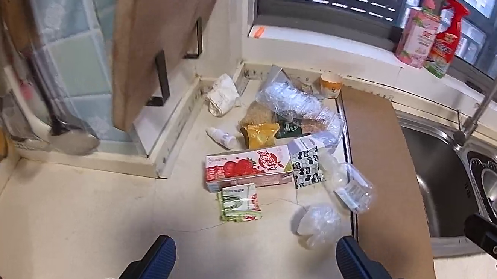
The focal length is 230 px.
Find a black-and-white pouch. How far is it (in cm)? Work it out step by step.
Pixel: (305, 165)
Opposite edges: (303, 150), (310, 184)
Size in the image = √((310 − 303)² + (184 − 150)²) = 35 px
Real size ≈ 6.4 cm
Distance = focal length × real size ÷ size in the image = 230 × 6.4 ÷ 35 = 42.1 cm
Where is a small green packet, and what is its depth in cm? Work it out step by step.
Pixel: (239, 202)
Opposite edges: (220, 207), (257, 200)
Size in the image = √((257 − 220)² + (207 − 200)²) = 38 px
Real size ≈ 6.2 cm
Distance = focal length × real size ÷ size in the image = 230 × 6.2 ÷ 38 = 37.5 cm
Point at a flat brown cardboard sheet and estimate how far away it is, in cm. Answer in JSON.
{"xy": [383, 177], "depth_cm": 43.7}
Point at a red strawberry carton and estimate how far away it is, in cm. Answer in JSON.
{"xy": [247, 169], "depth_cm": 37.7}
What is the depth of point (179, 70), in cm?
43.0
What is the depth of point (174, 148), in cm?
44.5
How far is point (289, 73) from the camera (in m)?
0.615
